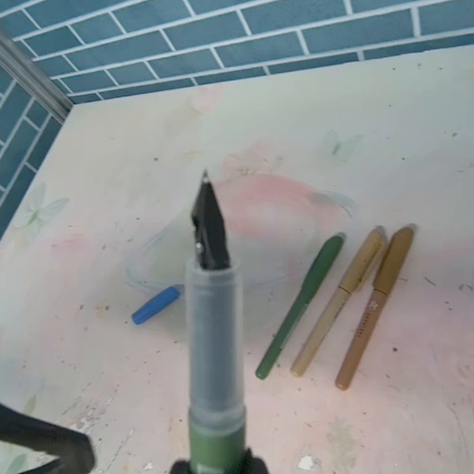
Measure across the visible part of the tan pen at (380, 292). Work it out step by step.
Real size ≈ 13.9 cm
Edge pixels: (340, 389), (407, 227)
Size in the image = √((407 - 340)² + (389 - 227)²) = 175 px
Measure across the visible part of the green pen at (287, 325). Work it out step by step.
Real size ≈ 14.1 cm
Edge pixels: (258, 377), (339, 234)
Size in the image = √((339 - 258)² + (377 - 234)²) = 164 px
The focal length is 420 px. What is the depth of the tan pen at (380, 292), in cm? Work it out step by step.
Depth = focal length · real size / size in the image = 420 · 13.9 / 175 = 33.4 cm
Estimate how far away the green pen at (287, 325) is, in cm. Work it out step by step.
Depth = focal length · real size / size in the image = 420 · 14.1 / 164 = 36.1 cm
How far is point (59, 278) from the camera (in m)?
0.569
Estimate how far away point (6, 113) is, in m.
0.739
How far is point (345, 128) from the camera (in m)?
0.452
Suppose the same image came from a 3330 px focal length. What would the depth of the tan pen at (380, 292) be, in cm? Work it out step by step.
Depth = focal length · real size / size in the image = 3330 · 13.9 / 175 = 264.5 cm
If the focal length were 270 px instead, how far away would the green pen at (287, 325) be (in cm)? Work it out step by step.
Depth = focal length · real size / size in the image = 270 · 14.1 / 164 = 23.2 cm
